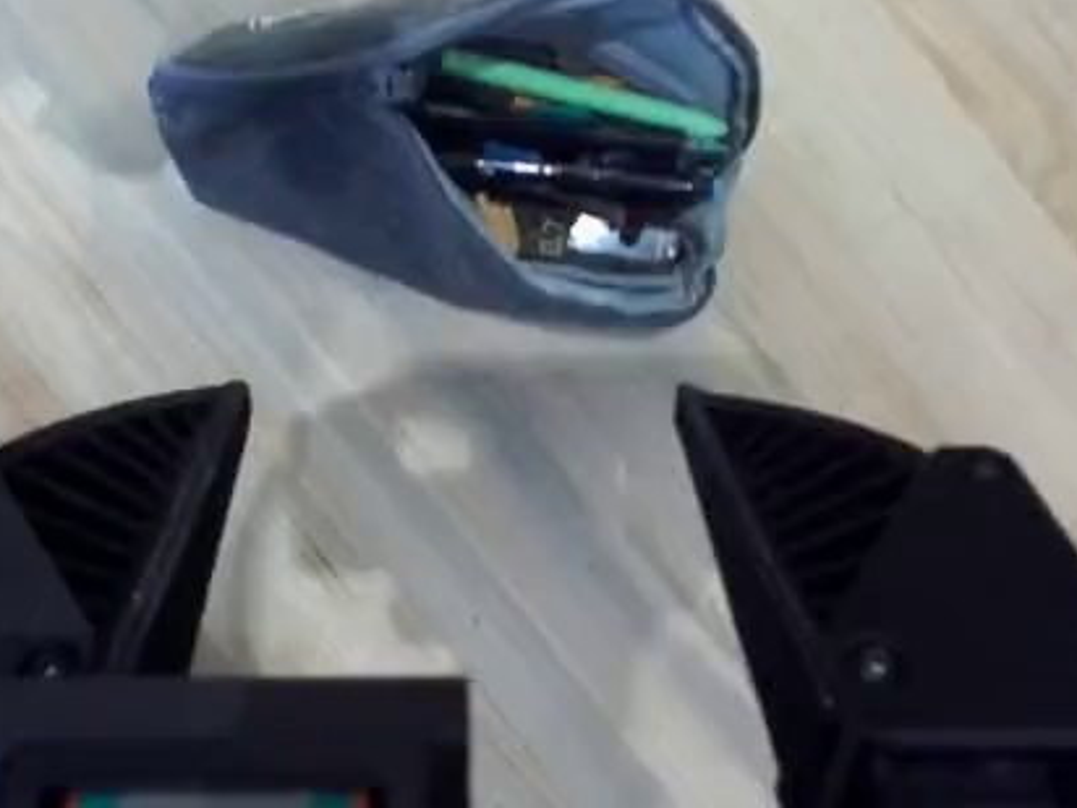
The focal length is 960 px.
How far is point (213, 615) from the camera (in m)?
0.41
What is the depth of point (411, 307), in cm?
41.2
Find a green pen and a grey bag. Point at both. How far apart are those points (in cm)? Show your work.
Green pen: pixel (503, 74), depth ≈ 36.4 cm
Grey bag: pixel (299, 150), depth ≈ 34.4 cm
Gap in the image plane ≈ 8.1 cm
Depth gap = 36.4 − 34.4 = 2.0 cm
Straight-line distance = √(gap in the image plane² + depth gap²) = √(8.1² + 2.0²) = 8.3 cm
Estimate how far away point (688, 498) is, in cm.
41.2
